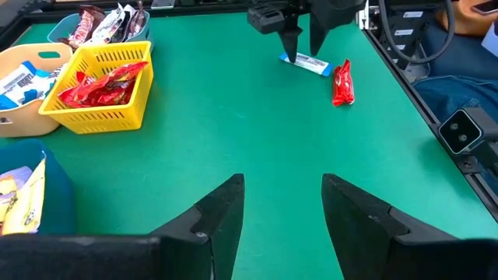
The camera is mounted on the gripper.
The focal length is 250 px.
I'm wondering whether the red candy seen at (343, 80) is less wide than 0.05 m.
yes

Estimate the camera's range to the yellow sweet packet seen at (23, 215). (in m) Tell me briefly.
About 0.21 m from the camera.

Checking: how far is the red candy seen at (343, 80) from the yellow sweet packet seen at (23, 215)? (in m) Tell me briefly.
Close to 0.41 m.

